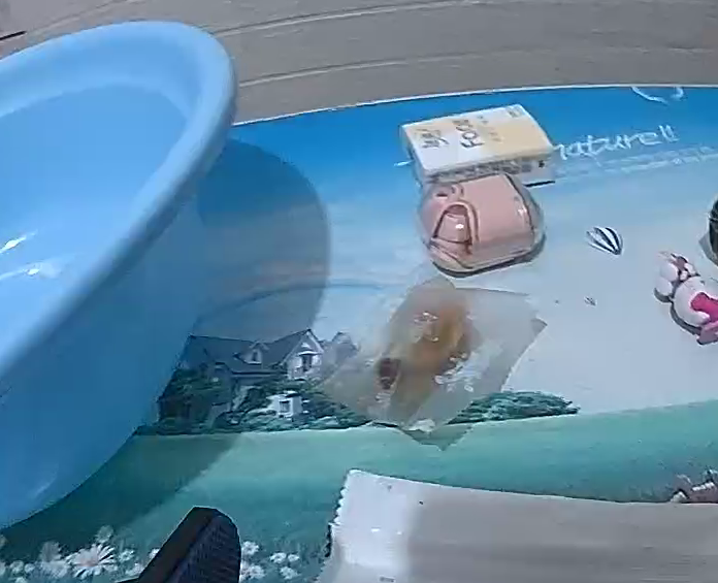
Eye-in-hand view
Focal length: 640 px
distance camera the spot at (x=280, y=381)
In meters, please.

Approximately 0.23 m.

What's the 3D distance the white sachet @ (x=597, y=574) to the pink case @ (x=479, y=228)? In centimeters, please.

Approximately 14 cm.

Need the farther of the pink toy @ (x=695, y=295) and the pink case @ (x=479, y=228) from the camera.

The pink case.

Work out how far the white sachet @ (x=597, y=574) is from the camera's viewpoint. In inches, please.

Approximately 6 in.

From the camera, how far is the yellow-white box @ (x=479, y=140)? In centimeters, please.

Approximately 29 cm.

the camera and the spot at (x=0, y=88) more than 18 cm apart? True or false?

True.

